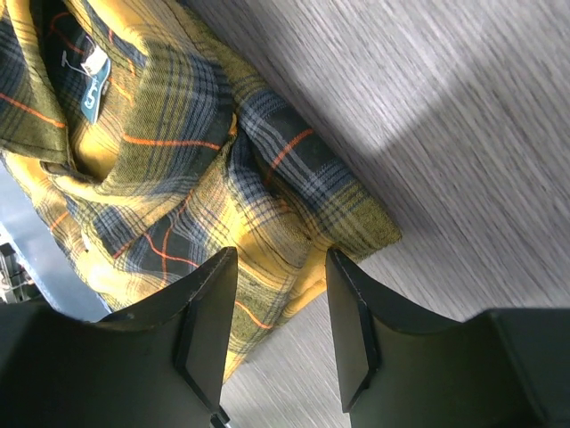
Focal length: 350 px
Q1. How far off is the point at x=298, y=183 from whoever took this picture? In m, please. Roughly is fine.
A1. around 0.14m

Q2. Which lies at a shorter distance from the camera: the point at x=412, y=78 or the point at x=269, y=274?
A2. the point at x=412, y=78

Q3. Is the point at x=133, y=267 at a shallower depth than the point at x=463, y=199? Answer yes or no.
A3. no

Q4. does the camera sit more than 0.3m from the point at x=305, y=298
Answer yes or no.
A4. no

Q5. What distance separates the point at x=167, y=244 from the camera? In m, please. Roughly is fine.
A5. around 0.19m

